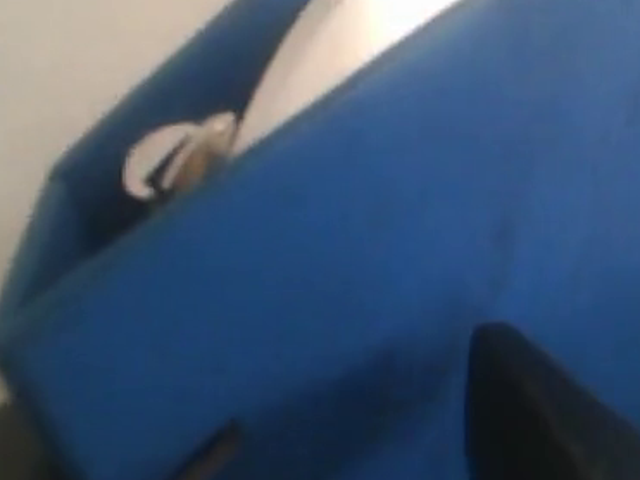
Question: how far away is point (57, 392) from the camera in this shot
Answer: about 82 millimeters

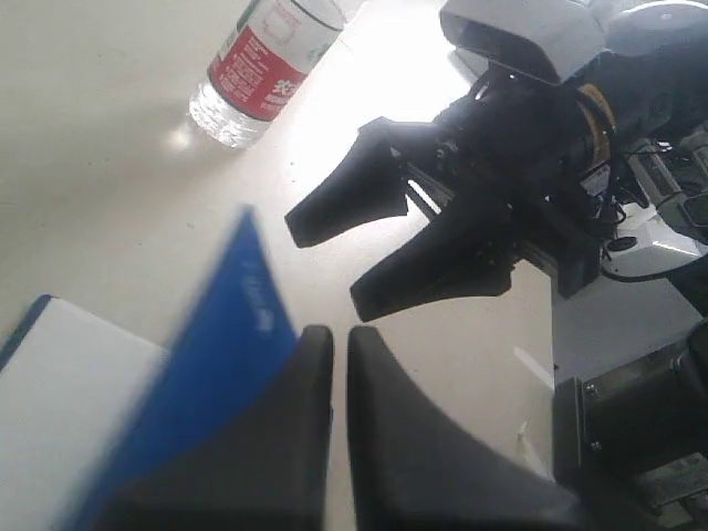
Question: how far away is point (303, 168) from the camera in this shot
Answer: about 473 millimeters

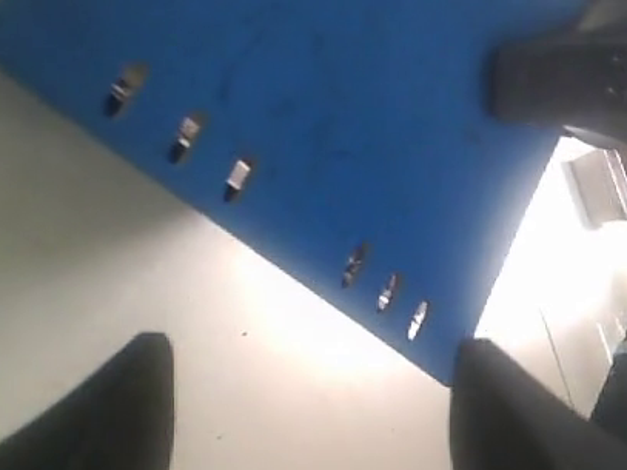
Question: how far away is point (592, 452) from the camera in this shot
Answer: about 82 millimeters

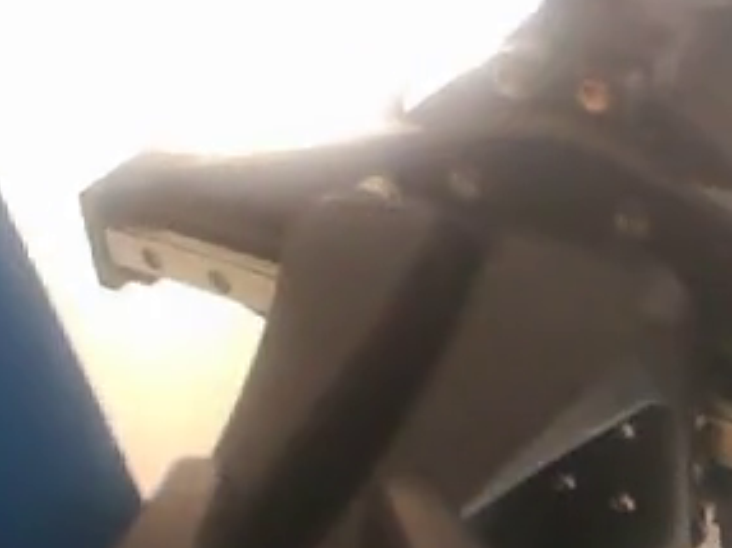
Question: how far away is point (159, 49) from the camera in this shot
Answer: about 415 millimeters

